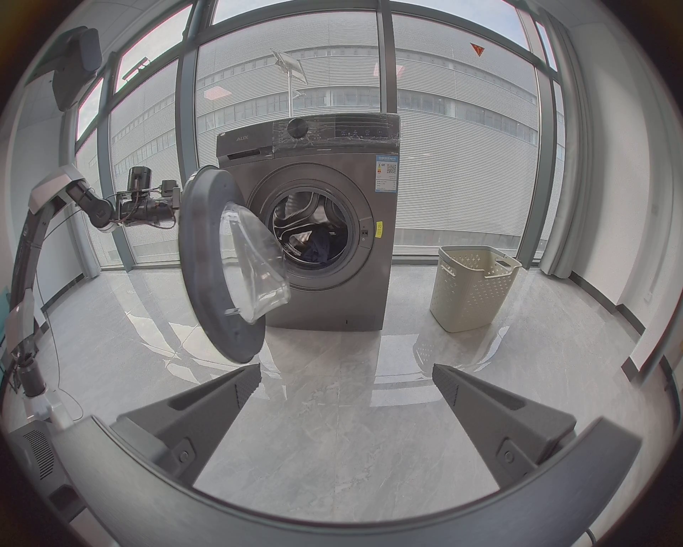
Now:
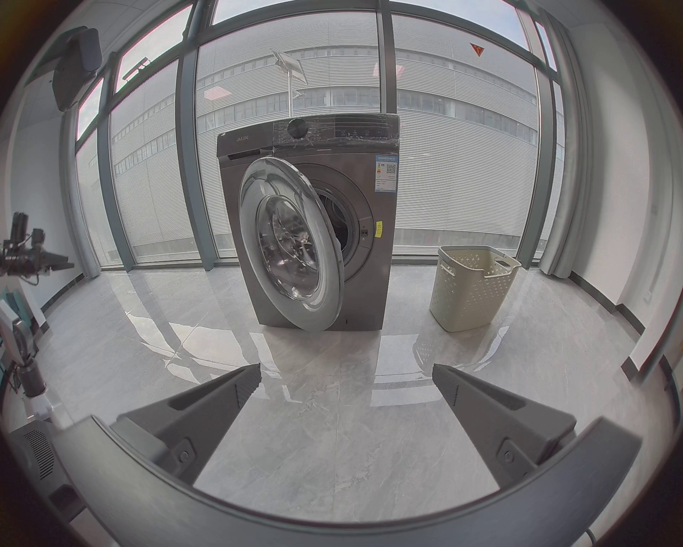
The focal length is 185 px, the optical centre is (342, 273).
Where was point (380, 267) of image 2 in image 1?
[381, 267]
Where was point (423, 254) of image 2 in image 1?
[424, 255]
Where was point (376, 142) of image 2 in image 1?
[376, 142]
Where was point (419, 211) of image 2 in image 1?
[420, 211]
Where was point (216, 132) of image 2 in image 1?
[215, 132]
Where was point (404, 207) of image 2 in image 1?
[404, 207]
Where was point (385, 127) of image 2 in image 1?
[385, 127]
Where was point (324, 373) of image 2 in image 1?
[324, 373]
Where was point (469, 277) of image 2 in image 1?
[470, 277]
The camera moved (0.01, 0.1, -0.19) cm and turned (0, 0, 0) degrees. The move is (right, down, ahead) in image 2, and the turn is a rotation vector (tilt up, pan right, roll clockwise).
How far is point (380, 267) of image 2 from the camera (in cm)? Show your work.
In image 1: (381, 267)
Lens distortion: small
With the camera's turn undone = (381, 267) rotated by (0, 0, 0) degrees = (381, 267)
Parallax in x = 381 - 380 = 1 px, too small to triangulate
Depth: about 65.6 cm
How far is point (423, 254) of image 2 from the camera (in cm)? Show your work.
In image 1: (424, 255)
Lens distortion: small
With the camera's turn undone = (424, 255) rotated by (0, 0, 0) degrees = (424, 255)
Parallax in x = 424 - 423 = 1 px, too small to triangulate
Depth: about 145.6 cm
